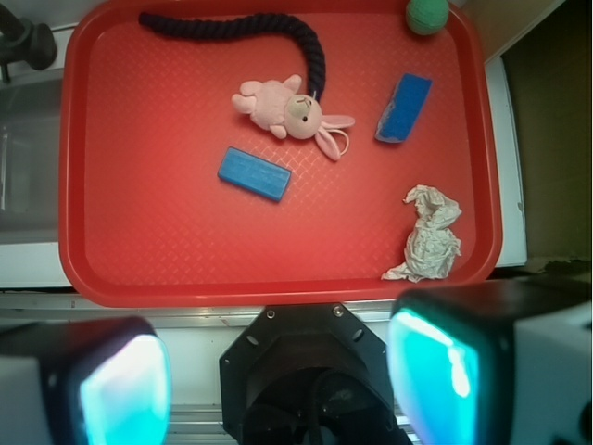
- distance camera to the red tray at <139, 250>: 291 mm
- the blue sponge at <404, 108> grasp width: 31 mm
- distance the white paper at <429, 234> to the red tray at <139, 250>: 273 mm
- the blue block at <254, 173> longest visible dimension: 65 mm
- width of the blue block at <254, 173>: 31 mm
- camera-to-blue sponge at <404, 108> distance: 287 mm
